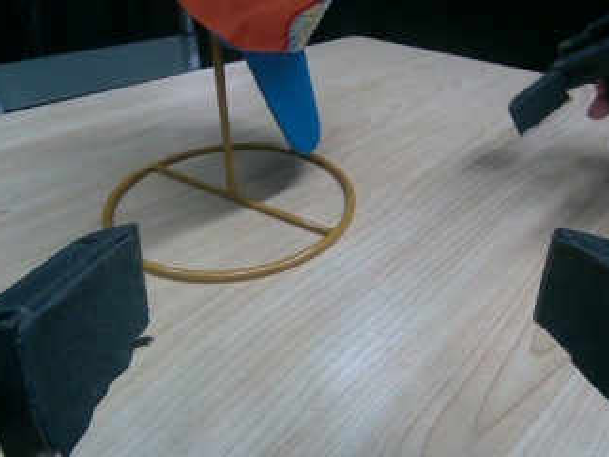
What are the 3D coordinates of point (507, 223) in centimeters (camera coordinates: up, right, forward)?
(0.3, 12.3, 25.1)

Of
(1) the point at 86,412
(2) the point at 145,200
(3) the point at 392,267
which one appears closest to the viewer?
(1) the point at 86,412

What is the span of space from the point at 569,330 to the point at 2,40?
1971 mm

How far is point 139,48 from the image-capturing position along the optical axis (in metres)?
1.638

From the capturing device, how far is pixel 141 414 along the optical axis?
0.153 meters

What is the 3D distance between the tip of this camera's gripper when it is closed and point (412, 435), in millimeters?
79

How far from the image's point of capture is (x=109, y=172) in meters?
0.307

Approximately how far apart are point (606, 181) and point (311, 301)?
24.1cm

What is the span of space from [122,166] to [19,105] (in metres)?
1.484

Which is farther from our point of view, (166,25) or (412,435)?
(166,25)

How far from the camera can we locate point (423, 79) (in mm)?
493

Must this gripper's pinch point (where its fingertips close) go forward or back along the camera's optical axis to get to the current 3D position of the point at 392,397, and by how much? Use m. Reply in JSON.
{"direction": "forward", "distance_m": 0.044}

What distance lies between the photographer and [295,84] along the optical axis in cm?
23.4

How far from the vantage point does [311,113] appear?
9.73 inches

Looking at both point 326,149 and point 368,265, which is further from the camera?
point 326,149

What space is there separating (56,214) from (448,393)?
0.248 metres

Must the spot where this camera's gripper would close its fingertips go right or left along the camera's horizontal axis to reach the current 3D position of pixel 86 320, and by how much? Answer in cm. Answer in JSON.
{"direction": "left", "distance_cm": 4.5}

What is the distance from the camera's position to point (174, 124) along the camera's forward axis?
38.2 cm

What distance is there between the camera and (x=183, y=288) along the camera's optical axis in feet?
0.677

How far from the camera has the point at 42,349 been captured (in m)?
0.058

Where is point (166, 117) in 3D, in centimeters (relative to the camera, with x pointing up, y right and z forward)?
(10.7, -13.3, 39.7)

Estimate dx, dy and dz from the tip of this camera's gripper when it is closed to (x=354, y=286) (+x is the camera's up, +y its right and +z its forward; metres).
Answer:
(-0.021, 0.016, 0.094)

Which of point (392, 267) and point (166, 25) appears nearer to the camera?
point (392, 267)

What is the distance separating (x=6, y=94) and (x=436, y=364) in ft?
5.644

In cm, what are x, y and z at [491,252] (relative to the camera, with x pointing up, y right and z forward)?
(-1.3, 10.4, 22.9)

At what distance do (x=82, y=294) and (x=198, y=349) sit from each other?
0.116 m

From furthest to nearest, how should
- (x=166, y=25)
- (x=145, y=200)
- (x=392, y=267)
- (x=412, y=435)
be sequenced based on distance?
(x=166, y=25), (x=145, y=200), (x=392, y=267), (x=412, y=435)
